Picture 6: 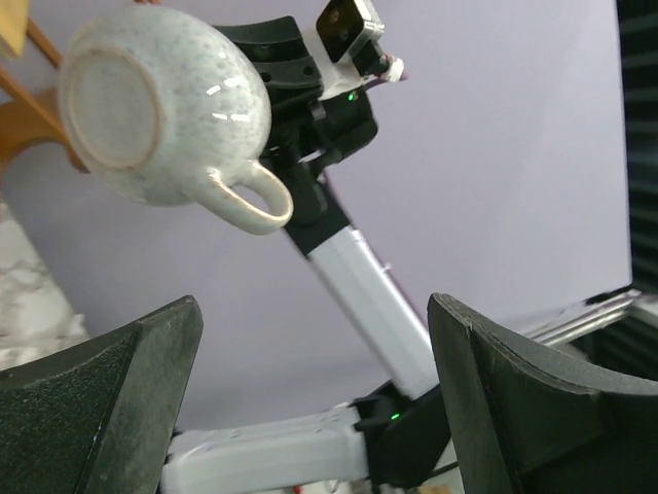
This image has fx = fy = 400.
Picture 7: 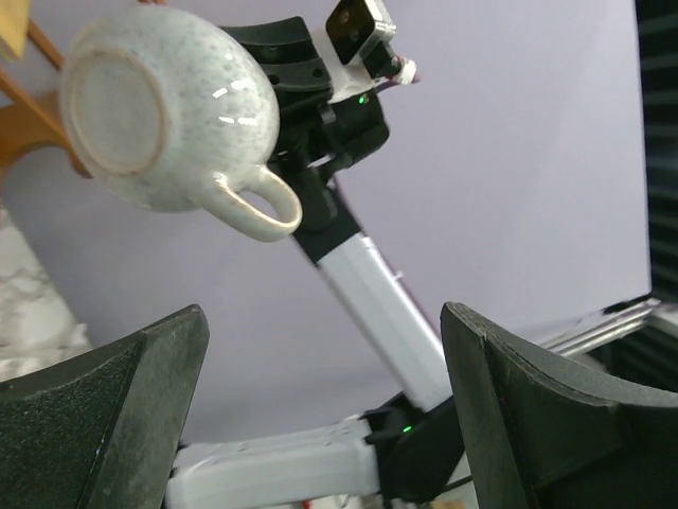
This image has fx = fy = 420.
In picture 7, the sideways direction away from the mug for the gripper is right.
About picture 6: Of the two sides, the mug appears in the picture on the left.
